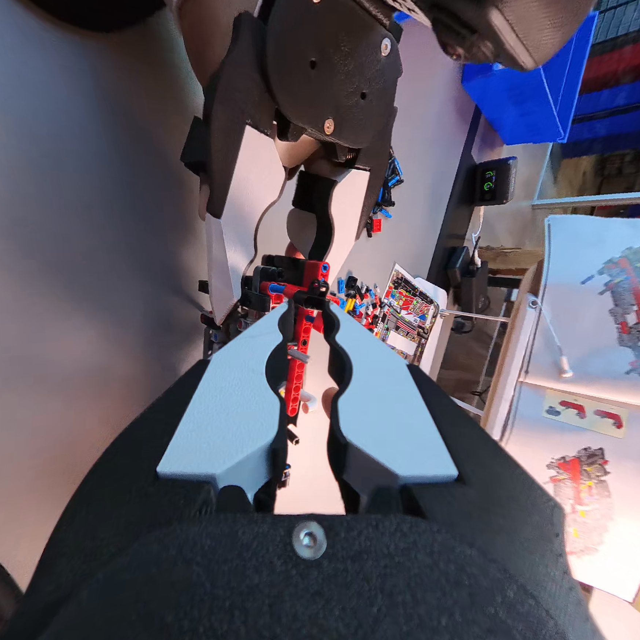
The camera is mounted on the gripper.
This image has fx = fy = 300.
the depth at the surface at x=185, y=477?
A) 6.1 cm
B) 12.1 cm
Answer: A
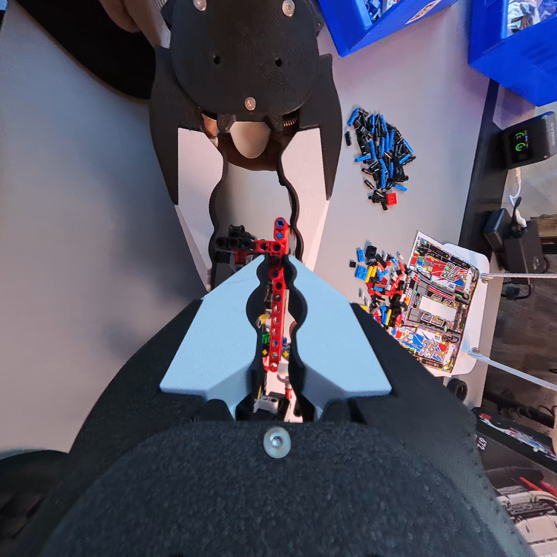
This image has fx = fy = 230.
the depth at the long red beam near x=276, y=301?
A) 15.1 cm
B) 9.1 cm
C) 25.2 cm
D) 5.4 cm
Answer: A
